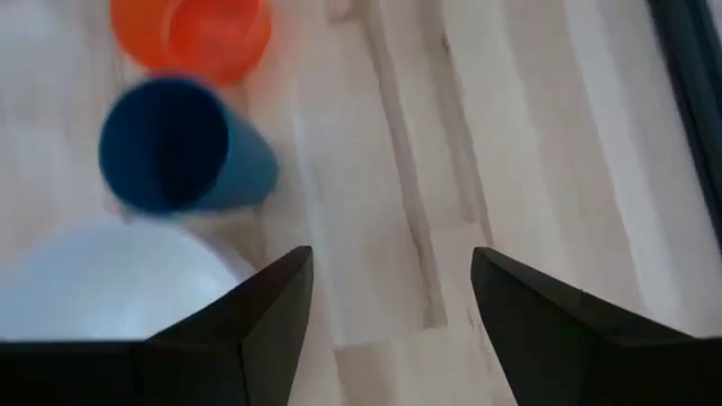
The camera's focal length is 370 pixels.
Give me the depth of the spot at x=157, y=258.
Approximately 9.6 in.
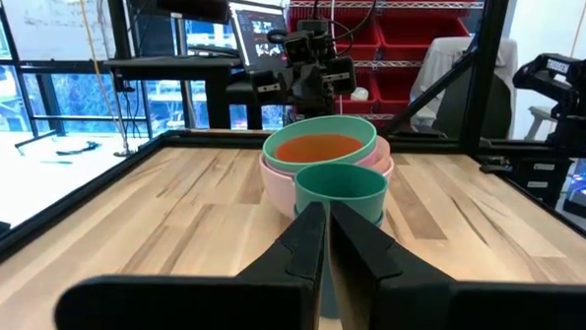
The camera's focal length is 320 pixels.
Give me the depth of the spot at x=241, y=165.
Approximately 26.2 in.
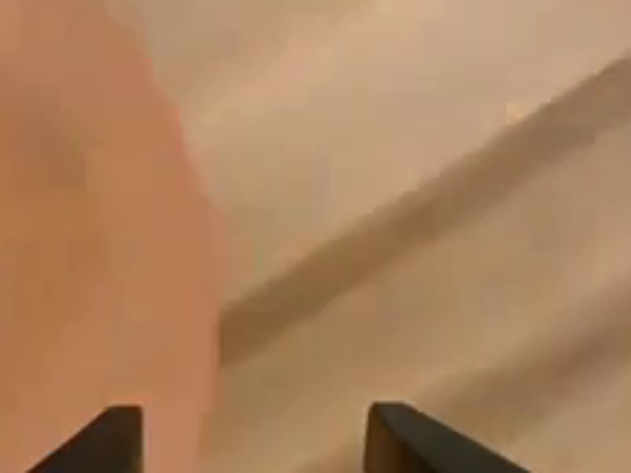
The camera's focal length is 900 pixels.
Give me the depth of the spot at x=369, y=208.
Approximately 8.7 in.
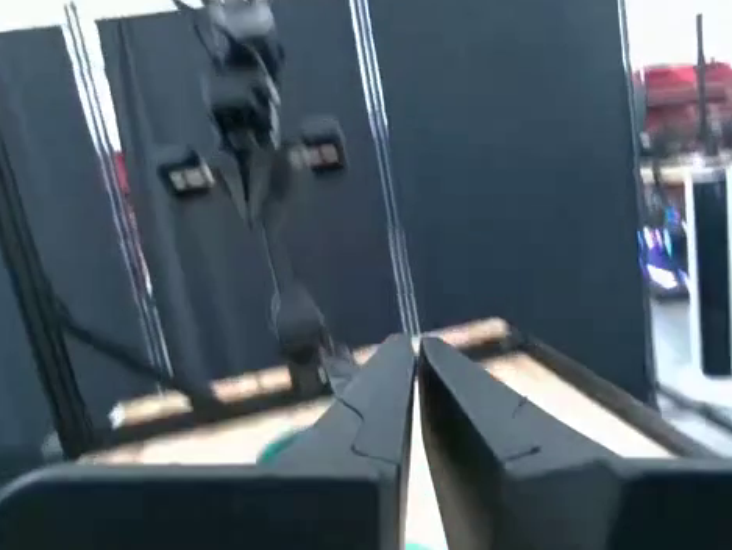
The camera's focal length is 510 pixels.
Give me the depth of the spot at x=248, y=92.
Approximately 18.6 in.
